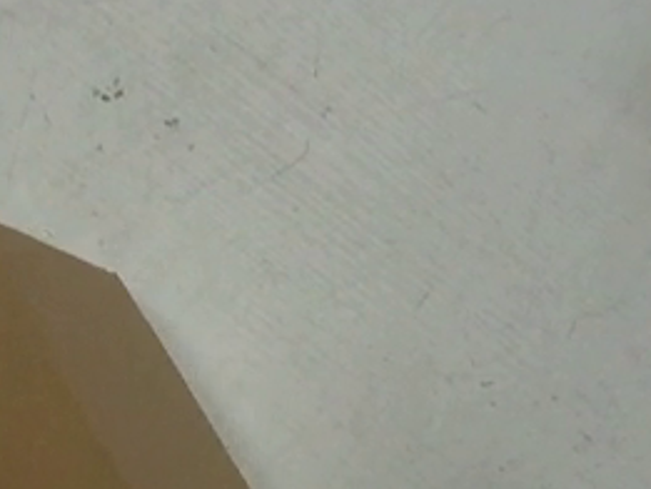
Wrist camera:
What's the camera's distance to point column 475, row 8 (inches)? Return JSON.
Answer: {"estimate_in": 15.8}
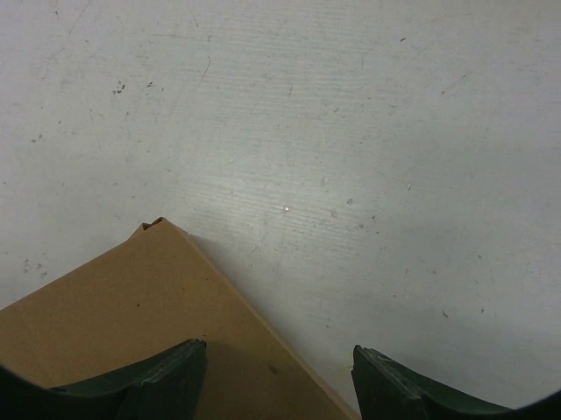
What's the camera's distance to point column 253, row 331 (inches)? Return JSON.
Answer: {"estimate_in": 6.4}
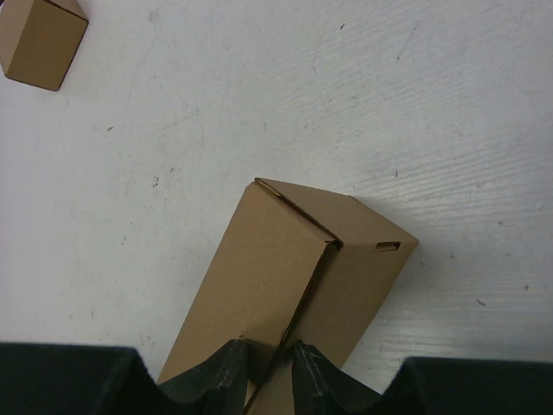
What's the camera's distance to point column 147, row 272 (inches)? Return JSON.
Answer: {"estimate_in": 13.3}
